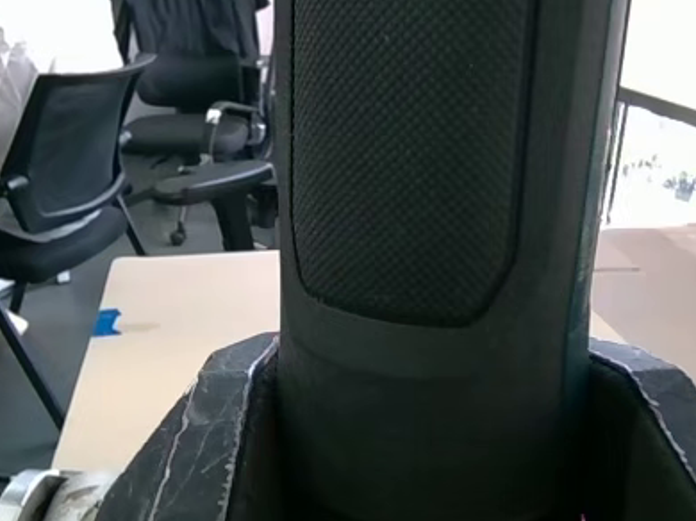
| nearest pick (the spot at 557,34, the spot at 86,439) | The spot at 557,34 |
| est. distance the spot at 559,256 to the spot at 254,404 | 3.5 cm |
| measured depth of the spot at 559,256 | 6.5 cm |
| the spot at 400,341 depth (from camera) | 6.6 cm |
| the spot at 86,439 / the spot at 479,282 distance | 39.7 cm |
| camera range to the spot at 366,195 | 6.4 cm |
